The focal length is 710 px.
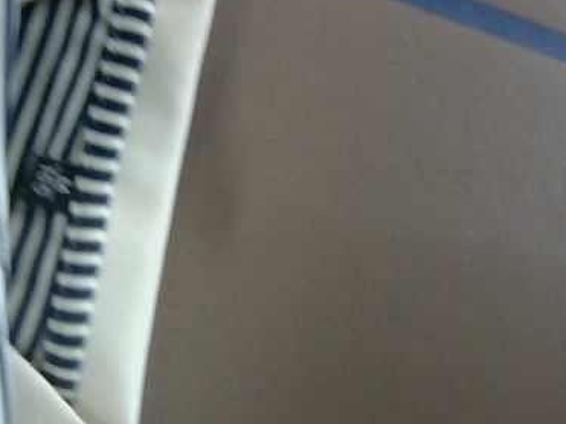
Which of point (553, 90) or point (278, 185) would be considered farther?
point (553, 90)

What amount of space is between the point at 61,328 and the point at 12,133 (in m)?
0.06

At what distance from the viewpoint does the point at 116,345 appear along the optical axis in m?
0.20

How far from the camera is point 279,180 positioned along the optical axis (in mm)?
231

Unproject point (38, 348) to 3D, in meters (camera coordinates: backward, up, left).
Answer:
(-0.199, -0.039, 0.069)

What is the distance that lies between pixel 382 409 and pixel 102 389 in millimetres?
107

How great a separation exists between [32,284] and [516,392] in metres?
0.19

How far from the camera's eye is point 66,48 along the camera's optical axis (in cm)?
19.0

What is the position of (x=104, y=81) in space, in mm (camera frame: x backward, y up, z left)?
(-192, 36, 50)

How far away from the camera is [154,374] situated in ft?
0.73

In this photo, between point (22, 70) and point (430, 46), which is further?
point (430, 46)

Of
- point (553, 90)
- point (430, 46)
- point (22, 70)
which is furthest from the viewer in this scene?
point (553, 90)

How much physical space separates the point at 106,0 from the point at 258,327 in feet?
0.38

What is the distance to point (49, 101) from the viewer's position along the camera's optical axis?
190 millimetres

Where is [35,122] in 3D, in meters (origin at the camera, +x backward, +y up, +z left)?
(-0.189, 0.025, 0.068)

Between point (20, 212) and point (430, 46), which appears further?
point (430, 46)

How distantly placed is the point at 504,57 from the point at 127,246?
6.05 inches

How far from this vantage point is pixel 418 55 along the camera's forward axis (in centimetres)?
24.6

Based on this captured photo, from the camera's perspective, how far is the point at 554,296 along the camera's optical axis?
291 millimetres

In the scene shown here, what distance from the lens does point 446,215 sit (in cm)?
26.2

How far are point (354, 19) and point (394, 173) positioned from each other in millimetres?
55

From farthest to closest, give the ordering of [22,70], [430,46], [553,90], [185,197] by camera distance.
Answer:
[553,90] > [430,46] > [185,197] > [22,70]

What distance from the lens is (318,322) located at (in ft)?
0.81
